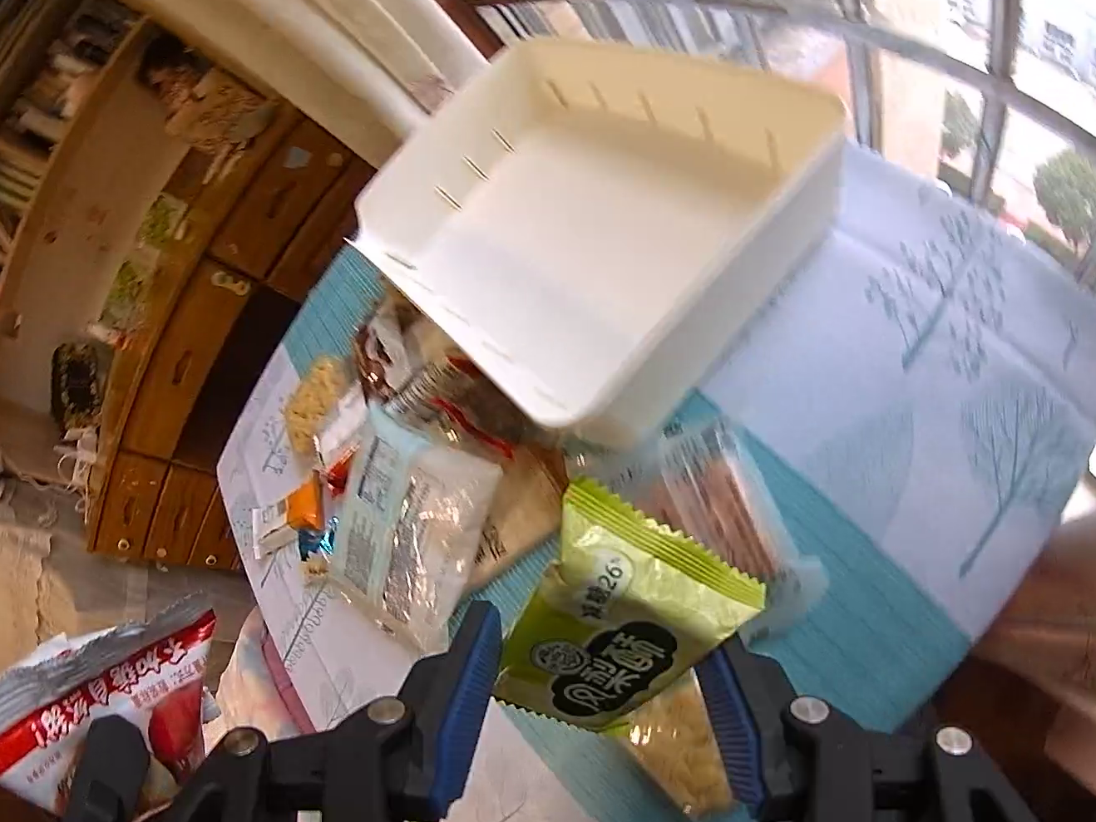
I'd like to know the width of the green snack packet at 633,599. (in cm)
around 3.7 cm

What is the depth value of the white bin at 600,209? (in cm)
around 34.7 cm

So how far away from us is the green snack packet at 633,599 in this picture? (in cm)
around 9.2 cm

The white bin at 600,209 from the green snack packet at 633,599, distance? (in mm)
around 342 mm

